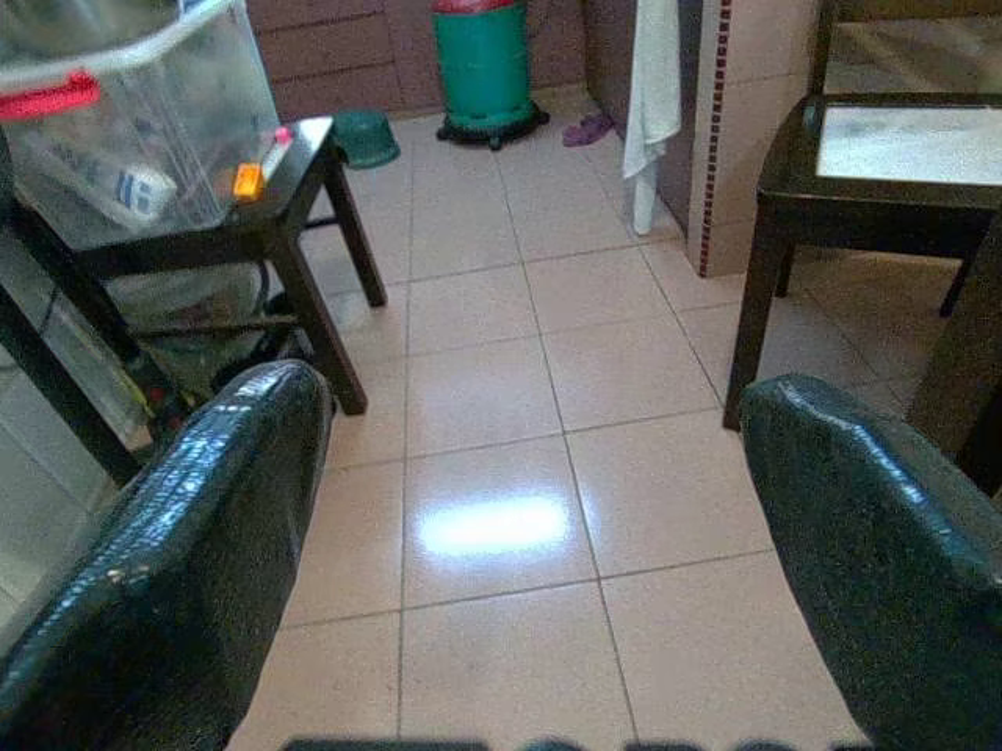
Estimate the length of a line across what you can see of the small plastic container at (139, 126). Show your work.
True size ≈ 24.3 cm
Edge pixels: (116, 49), (172, 232)
Apparent size = √((172 − 116)² + (232 − 49)²) = 191 px
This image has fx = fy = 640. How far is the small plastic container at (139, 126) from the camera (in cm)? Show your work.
Distance = focal length × true size ÷ apparent size = 640 × 24.3 ÷ 191 = 81.4 cm
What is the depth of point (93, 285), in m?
0.984
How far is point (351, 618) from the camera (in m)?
0.910
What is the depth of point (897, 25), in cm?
109.0
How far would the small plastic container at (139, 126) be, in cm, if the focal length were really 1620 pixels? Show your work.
Distance = focal length × true size ÷ apparent size = 1620 × 24.3 ÷ 191 = 206.1 cm
